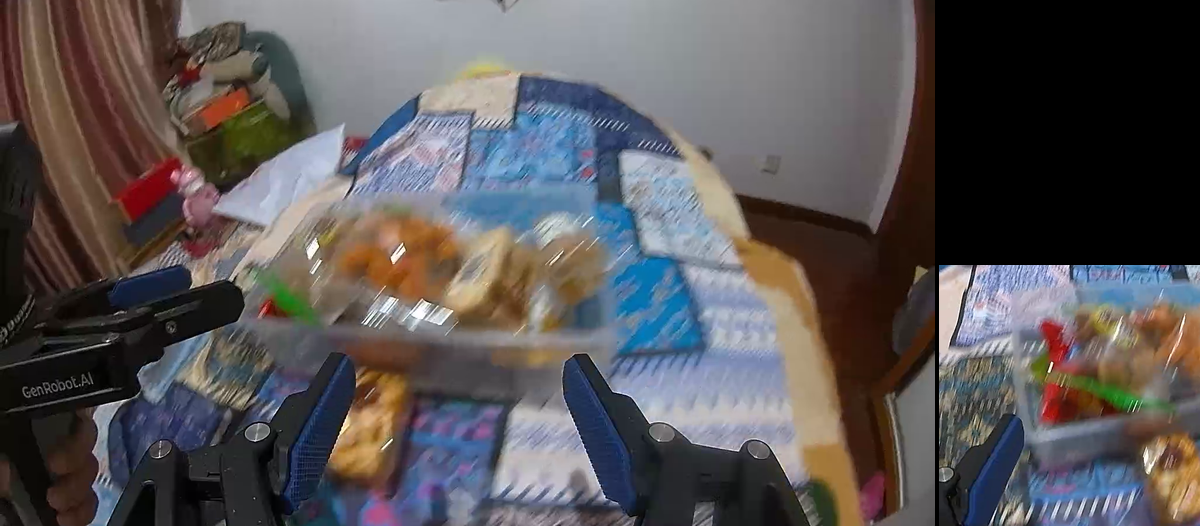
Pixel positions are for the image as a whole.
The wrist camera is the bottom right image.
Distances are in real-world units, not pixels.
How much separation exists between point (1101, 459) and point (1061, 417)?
70 mm

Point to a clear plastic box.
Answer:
(1070,436)

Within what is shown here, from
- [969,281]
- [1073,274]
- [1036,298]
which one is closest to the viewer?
[1036,298]

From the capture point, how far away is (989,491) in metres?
0.085

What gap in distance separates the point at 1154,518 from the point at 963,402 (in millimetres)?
203

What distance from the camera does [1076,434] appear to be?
0.592ft

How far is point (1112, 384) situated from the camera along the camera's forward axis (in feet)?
0.572

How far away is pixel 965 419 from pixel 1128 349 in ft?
0.569

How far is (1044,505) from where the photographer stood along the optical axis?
212 millimetres

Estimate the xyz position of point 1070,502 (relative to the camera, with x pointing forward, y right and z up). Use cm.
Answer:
(21.5, -0.1, -8.6)

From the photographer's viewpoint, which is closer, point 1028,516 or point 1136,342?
point 1136,342

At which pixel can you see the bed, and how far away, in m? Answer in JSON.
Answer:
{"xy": [942, 339], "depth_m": 0.327}

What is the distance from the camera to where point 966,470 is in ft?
0.276

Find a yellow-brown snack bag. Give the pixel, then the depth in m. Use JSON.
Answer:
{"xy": [1180, 482], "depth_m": 0.196}

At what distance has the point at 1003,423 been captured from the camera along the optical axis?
0.357 ft

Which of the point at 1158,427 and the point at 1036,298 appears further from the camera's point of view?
the point at 1036,298

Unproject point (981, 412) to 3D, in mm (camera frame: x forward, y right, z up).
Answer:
(264, -85, -19)

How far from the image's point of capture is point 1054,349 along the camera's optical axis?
0.720 ft

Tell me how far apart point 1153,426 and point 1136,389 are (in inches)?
1.78

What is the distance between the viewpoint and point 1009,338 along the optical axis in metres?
0.318
